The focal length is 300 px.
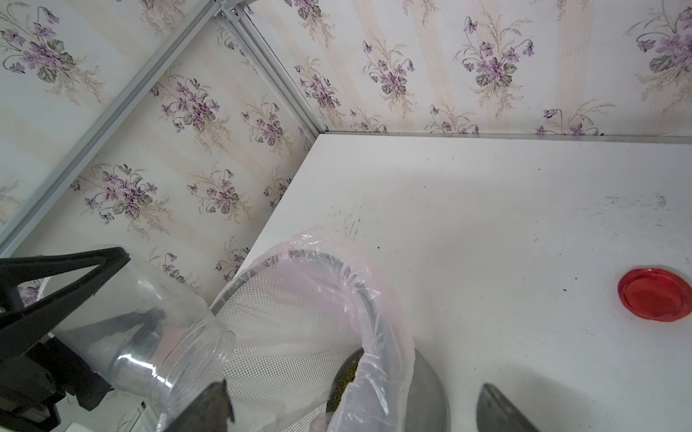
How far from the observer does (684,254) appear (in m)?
0.368

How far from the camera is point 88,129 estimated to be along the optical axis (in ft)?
1.853

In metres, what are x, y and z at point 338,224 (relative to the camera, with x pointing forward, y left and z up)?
(0.687, 0.017, -0.019)

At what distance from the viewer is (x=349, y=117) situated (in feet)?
2.765

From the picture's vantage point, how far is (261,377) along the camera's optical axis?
363 mm

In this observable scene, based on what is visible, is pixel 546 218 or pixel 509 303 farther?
pixel 546 218

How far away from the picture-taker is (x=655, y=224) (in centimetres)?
39.9

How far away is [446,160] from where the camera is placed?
63.0cm

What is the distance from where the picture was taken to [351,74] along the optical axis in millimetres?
719

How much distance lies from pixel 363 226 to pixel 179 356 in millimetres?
470

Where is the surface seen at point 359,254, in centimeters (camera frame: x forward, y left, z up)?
(27.3, -1.2, -3.2)

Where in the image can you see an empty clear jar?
(157, 335)

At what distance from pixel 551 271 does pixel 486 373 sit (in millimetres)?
165

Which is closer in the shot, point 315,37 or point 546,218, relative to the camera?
point 546,218

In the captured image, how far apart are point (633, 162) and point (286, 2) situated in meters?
0.676

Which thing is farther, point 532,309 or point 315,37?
point 315,37

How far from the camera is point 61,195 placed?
0.534m

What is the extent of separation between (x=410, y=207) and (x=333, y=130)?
0.415 m
